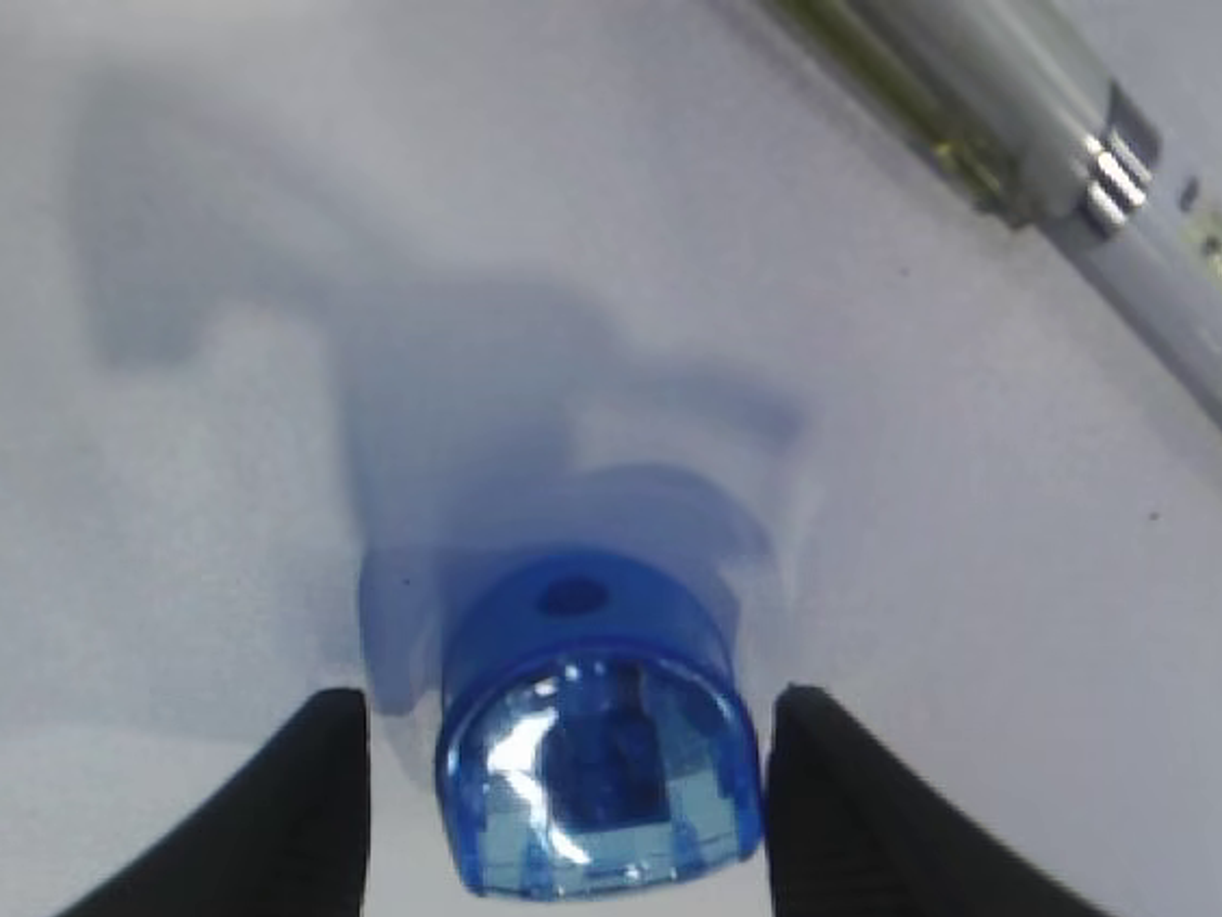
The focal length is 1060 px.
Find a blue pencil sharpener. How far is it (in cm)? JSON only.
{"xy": [599, 764], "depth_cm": 11.5}
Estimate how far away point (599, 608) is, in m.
0.111
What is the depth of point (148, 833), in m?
0.138
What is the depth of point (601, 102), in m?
0.100
